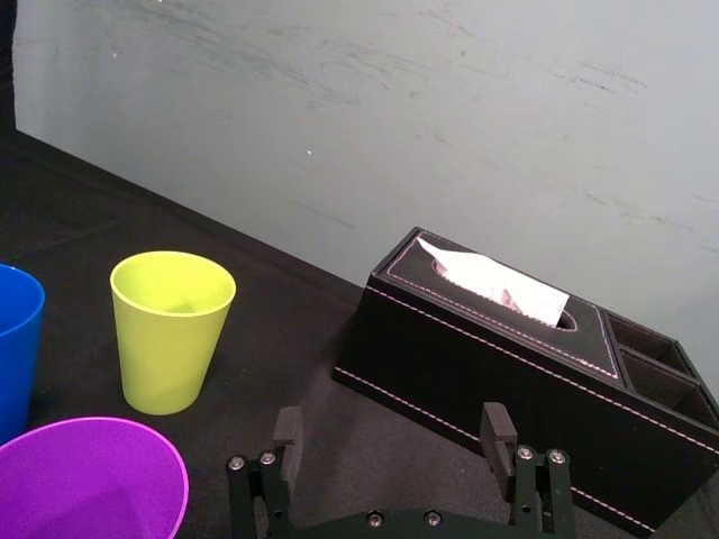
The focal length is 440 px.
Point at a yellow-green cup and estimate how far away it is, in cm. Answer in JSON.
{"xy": [173, 297], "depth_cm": 27.5}
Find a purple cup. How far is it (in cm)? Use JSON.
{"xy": [106, 477], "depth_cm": 16.7}
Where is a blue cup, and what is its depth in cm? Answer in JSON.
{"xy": [20, 291], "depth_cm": 21.0}
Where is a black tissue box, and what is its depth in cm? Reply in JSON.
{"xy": [595, 386], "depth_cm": 26.5}
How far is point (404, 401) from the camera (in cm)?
32.0
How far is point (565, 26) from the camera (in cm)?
54.1
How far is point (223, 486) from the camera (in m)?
0.237
